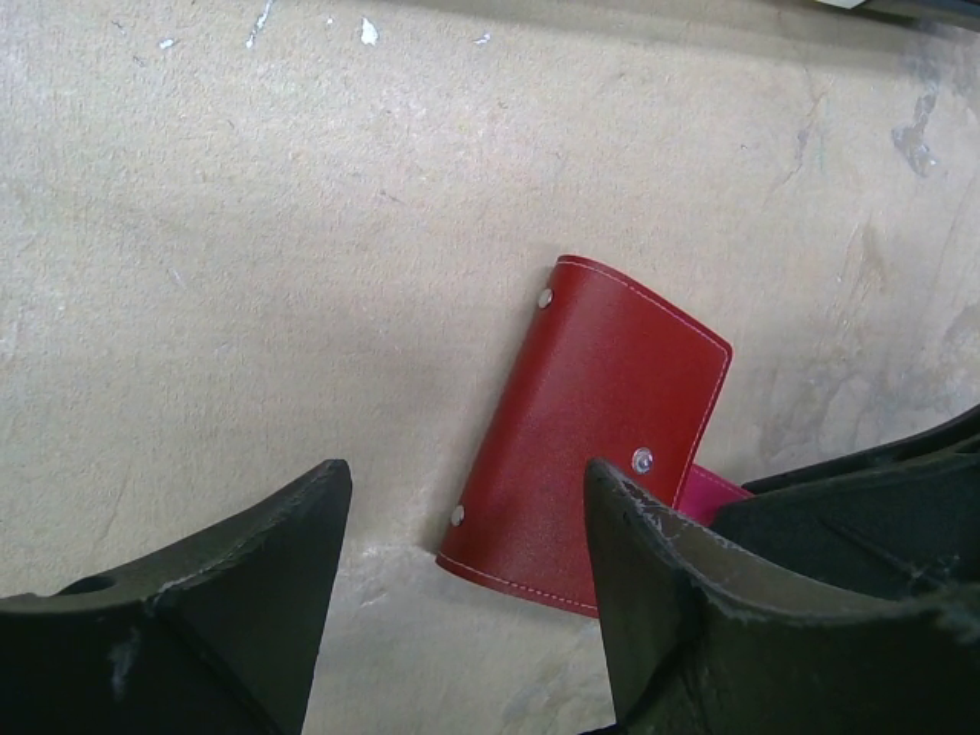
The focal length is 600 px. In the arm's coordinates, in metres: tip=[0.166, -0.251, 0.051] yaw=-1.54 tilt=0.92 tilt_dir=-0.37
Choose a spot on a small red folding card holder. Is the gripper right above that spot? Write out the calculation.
Small red folding card holder: at (617, 375)
Spot straight below the gripper: (412, 453)
Error right in the image ≈ 0.060 m
Error up in the image ≈ 0.023 m
Image right, in the arm's axes = (cos(yaw), sin(yaw)) = (cos(-1.54), sin(-1.54)) = (0.031, -1.000)
Image up, in the arm's axes = (-sin(yaw), cos(yaw)) = (1.000, 0.031)
Move = error right × image right + error up × image up = 0.060 × (0.031, -1.000) + 0.023 × (1.000, 0.031) = (0.025, -0.059) m
Goal = tip + move = (0.166, -0.251) + (0.025, -0.059) = (0.191, -0.310) m
Length of the move = √(0.025² + (-0.059)²) = 0.064 m
Lined up (within 0.02 m)? 0.064 ≥ 0.02, so no
